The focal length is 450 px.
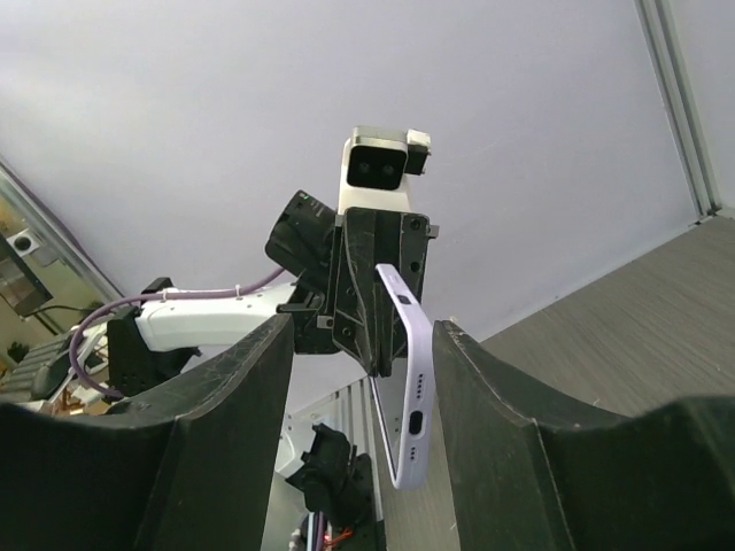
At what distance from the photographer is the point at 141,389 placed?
513 millimetres

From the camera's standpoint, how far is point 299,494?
0.76 m

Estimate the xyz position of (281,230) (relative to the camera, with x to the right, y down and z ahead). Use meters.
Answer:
(-0.080, -0.041, 0.412)

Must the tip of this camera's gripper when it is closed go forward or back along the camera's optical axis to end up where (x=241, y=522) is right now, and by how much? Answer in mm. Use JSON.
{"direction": "back", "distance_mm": 56}

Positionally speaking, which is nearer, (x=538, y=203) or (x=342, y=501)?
(x=342, y=501)

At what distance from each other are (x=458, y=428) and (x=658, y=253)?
82.5 cm

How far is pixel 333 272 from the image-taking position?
35.3 centimetres

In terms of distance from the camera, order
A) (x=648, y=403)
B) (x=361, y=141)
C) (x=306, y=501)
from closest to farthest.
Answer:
(x=361, y=141), (x=648, y=403), (x=306, y=501)

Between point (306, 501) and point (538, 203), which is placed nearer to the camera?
point (306, 501)

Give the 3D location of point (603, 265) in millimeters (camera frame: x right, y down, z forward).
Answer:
(454, -18, 865)

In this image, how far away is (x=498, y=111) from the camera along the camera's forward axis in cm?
74.5

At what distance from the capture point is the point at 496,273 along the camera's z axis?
860 millimetres

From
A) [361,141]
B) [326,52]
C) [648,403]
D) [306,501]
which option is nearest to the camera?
[361,141]

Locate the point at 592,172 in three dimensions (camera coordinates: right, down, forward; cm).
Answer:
(39.6, -18.2, 79.4)

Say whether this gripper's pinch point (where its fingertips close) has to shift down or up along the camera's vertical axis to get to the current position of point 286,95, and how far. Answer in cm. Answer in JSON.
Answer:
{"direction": "up", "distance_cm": 30.4}

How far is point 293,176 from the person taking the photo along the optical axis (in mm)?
765

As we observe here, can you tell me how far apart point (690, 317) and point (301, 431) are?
0.56 m

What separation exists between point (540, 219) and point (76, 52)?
2.651 feet

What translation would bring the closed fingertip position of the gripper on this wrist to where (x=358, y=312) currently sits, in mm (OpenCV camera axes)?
(-4, 8, 166)

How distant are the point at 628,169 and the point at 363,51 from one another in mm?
508

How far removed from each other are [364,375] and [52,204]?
2.148ft

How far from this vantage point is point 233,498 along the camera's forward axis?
0.287 feet

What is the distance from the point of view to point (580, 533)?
2.14 inches

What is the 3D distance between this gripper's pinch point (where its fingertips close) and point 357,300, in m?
0.18

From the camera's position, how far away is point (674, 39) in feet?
2.29

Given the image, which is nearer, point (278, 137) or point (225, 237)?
point (278, 137)

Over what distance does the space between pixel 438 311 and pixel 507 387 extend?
807 mm
